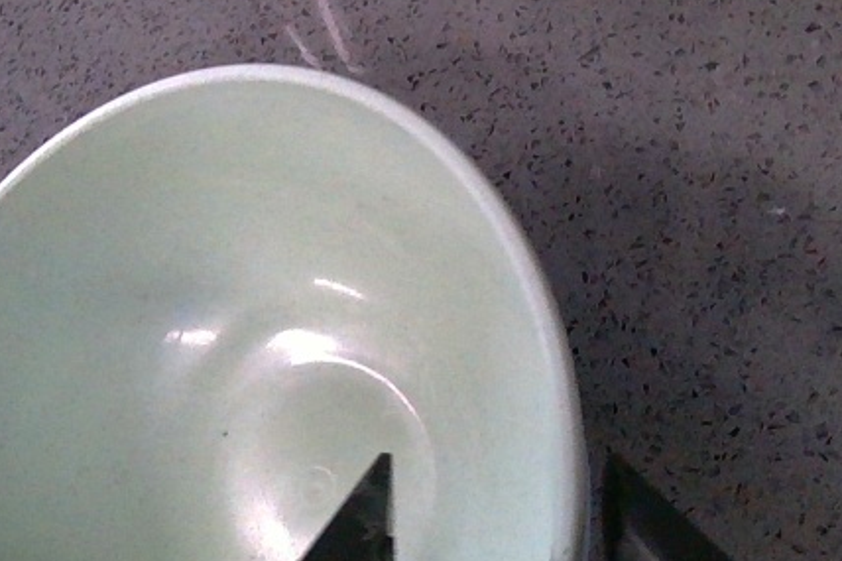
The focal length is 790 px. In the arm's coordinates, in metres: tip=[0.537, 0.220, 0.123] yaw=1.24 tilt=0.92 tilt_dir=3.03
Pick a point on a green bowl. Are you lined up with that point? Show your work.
Green bowl: pixel (248, 284)
Where the gripper would land if lowered vertically: (548, 526)
Error right in the image ≈ -0.061 m
Error up in the image ≈ 0.050 m
Image right, in the arm's axes = (cos(yaw), sin(yaw)) = (cos(1.24), sin(1.24)) = (0.325, 0.946)
Image up, in the arm's axes = (-sin(yaw), cos(yaw)) = (-0.946, 0.325)
Move = error right × image right + error up × image up = -0.061 × (0.325, 0.946) + 0.050 × (-0.946, 0.325) = (-0.067, -0.041) m
Goal = tip + move = (0.537, 0.220) + (-0.067, -0.041) = (0.470, 0.179) m
Distance to move = √((-0.067)² + (-0.041)²) = 0.079 m
Lined up (within 0.02 m)? 0.079 ≥ 0.02, so no
